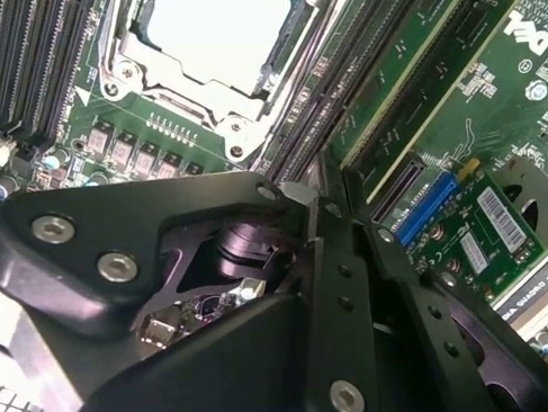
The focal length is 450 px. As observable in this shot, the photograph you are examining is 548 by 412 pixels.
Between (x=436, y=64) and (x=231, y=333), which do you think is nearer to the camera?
(x=231, y=333)

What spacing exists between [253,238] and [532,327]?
0.177 meters

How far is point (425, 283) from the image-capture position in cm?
11.8

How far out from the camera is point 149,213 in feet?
0.294

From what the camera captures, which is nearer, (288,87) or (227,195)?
(227,195)

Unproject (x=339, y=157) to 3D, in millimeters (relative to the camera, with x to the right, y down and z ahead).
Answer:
(25, -19, 170)

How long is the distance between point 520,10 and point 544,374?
0.128 meters

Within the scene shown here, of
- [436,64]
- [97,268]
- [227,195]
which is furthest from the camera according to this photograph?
[436,64]

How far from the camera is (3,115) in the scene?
0.190 metres

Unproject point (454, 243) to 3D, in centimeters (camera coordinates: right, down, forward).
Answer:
(6.9, 1.4, 16.7)

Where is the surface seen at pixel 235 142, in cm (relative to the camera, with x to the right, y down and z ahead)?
(-1.6, -2.7, 19.0)

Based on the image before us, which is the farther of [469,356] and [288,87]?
[288,87]

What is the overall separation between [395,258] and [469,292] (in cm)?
2.2

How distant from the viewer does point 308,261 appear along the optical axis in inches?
3.96

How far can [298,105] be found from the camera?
17.9 cm

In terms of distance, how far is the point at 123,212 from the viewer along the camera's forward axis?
8.7 cm

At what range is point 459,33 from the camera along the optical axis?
0.491ft

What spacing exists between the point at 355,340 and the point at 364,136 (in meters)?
0.097

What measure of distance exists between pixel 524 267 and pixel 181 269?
100 mm

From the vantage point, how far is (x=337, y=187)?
0.149 metres

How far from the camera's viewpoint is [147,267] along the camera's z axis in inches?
3.03

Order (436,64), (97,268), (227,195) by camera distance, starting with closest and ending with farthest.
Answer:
(97,268) → (227,195) → (436,64)

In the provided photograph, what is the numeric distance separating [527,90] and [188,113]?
0.135 meters
